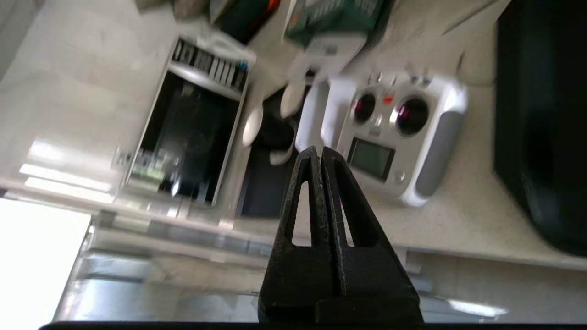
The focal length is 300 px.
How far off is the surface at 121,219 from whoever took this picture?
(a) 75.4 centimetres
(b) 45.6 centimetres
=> (a) 75.4 centimetres
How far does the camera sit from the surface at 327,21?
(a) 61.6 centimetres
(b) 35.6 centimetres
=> (a) 61.6 centimetres
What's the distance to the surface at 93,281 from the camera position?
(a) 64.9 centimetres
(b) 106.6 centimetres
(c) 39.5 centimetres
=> (a) 64.9 centimetres
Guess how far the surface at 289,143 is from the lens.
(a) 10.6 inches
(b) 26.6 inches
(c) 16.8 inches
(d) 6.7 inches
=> (b) 26.6 inches
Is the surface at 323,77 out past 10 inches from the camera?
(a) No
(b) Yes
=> (b) Yes
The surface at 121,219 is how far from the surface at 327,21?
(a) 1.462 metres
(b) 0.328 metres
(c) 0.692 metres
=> (c) 0.692 metres
